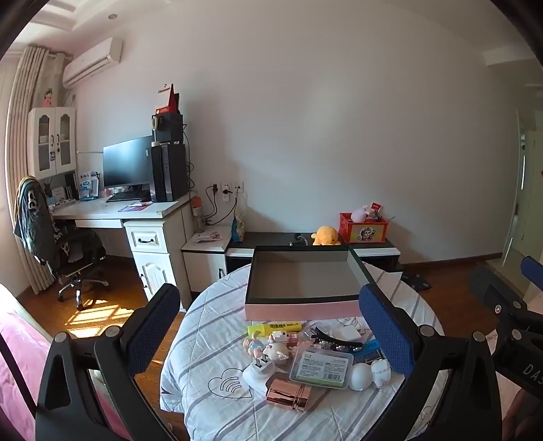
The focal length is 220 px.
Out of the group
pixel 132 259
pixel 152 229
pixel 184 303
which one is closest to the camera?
pixel 152 229

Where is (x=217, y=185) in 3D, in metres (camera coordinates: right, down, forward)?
(-0.395, -0.262, 1.546)

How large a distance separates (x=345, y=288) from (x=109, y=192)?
1992mm

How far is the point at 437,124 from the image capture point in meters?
1.321

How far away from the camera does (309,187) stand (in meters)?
1.538

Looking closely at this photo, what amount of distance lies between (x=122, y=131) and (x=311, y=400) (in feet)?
6.770

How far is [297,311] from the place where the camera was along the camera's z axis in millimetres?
390

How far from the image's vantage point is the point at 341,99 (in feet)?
4.374

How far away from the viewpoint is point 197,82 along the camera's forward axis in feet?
4.297

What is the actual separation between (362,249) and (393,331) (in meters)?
1.405

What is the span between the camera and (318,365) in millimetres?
251

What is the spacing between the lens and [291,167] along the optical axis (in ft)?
4.913

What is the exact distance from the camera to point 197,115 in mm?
1390

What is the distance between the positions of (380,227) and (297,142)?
0.836 m

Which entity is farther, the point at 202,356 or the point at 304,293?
the point at 304,293

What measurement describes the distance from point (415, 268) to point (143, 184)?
250.9 cm

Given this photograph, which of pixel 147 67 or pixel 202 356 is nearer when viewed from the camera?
pixel 202 356

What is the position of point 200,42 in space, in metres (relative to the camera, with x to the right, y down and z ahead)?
(-0.546, -1.398, 1.196)

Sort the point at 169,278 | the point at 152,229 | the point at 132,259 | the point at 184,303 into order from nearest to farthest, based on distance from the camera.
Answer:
the point at 152,229
the point at 169,278
the point at 184,303
the point at 132,259

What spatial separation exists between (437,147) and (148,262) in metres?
2.382

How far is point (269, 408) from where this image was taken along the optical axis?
21.5 centimetres

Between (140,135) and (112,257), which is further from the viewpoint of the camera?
(112,257)

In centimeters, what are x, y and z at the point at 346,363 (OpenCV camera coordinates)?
(10.9, 20.7, 24.9)
